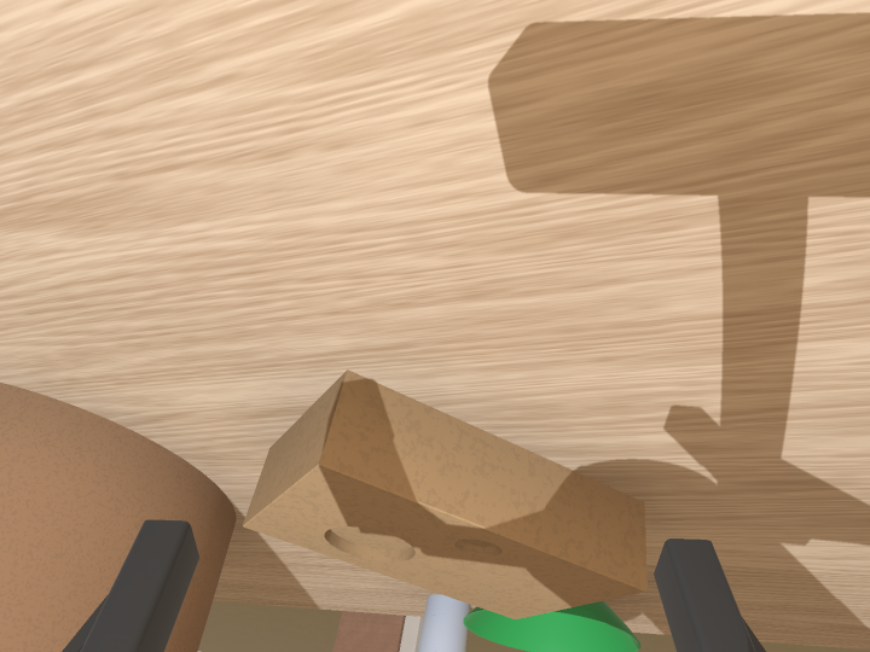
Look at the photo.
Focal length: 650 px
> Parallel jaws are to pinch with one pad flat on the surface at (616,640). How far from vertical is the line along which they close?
46 deg
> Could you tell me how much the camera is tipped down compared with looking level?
37 deg
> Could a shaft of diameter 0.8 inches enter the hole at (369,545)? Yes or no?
yes
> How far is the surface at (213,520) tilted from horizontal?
87 deg
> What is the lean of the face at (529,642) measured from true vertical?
41 deg
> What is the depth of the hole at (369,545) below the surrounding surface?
0.2 inches
